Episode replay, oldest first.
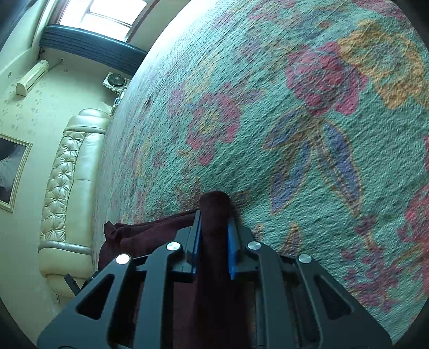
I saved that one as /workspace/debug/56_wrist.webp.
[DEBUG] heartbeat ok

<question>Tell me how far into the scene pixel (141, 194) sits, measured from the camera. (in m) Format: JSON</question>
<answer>{"result_m": 0.255}</answer>
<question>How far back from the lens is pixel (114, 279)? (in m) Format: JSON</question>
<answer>{"result_m": 0.050}</answer>
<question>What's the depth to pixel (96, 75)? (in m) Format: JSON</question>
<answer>{"result_m": 2.175}</answer>
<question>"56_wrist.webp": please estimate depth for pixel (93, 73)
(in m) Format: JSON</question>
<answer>{"result_m": 2.117}</answer>
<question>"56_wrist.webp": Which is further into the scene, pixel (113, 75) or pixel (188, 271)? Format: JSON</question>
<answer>{"result": "pixel (113, 75)"}</answer>
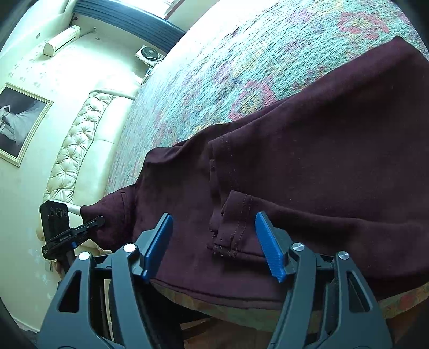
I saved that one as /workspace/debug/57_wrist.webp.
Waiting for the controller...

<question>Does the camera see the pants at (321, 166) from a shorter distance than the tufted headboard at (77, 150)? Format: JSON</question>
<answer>{"result": true}</answer>
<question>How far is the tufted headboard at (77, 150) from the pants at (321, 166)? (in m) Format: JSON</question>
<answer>{"result_m": 1.685}</answer>
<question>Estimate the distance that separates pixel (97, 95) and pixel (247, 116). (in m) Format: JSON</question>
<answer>{"result_m": 2.033}</answer>
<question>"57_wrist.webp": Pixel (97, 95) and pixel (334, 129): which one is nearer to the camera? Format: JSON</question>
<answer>{"result": "pixel (334, 129)"}</answer>
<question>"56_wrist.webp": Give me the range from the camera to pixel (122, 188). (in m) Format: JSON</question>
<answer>{"result_m": 0.379}</answer>
